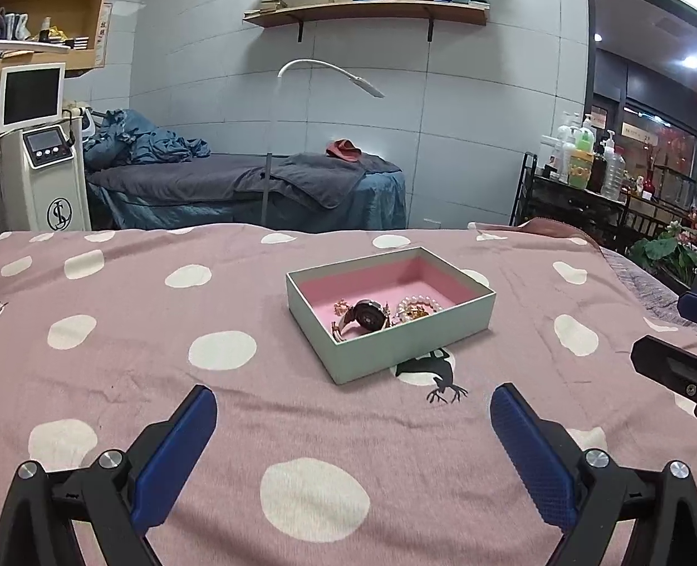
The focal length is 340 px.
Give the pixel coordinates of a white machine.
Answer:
[43, 163]

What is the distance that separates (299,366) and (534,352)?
251 millimetres

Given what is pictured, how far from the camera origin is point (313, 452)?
22.4 centimetres

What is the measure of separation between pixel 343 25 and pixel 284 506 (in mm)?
1842

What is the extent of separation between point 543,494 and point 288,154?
1882 mm

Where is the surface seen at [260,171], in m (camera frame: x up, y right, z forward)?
(0.370, -0.290, 1.064)

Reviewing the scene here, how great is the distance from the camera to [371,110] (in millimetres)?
1490

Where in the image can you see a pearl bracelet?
(422, 305)

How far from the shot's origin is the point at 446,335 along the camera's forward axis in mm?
346

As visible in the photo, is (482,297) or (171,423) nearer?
(171,423)

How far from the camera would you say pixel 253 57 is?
1.596m

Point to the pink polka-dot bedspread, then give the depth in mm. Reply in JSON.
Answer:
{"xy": [241, 430], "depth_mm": 234}

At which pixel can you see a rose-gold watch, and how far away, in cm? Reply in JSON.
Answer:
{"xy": [366, 316], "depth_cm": 36.9}

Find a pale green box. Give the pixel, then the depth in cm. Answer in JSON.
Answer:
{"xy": [411, 338], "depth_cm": 32.2}

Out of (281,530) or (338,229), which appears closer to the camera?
(281,530)

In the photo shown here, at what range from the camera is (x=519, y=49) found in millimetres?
1095

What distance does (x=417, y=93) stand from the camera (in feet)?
4.499

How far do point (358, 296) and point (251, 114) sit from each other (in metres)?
1.723

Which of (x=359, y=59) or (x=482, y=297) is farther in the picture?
(x=359, y=59)

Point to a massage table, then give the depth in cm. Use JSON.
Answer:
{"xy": [252, 185], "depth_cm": 102.7}

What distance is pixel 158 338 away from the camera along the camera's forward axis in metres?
0.321

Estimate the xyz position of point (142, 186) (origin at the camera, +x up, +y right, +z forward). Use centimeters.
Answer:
(43.0, -90.7, 127.1)

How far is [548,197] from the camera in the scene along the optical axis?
0.903 m
